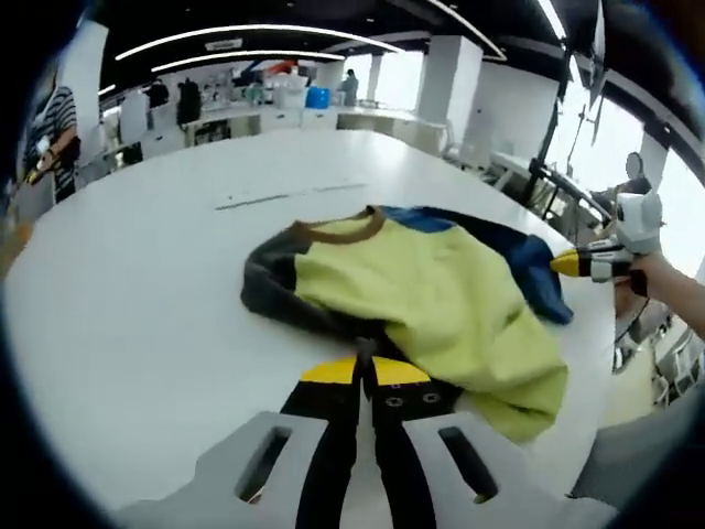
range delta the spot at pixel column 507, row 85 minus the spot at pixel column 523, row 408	2569 mm.
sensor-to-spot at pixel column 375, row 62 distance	4179 mm.
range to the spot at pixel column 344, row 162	551 mm.
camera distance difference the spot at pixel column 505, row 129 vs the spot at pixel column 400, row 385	3047 mm.
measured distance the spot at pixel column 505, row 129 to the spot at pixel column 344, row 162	4225 mm.
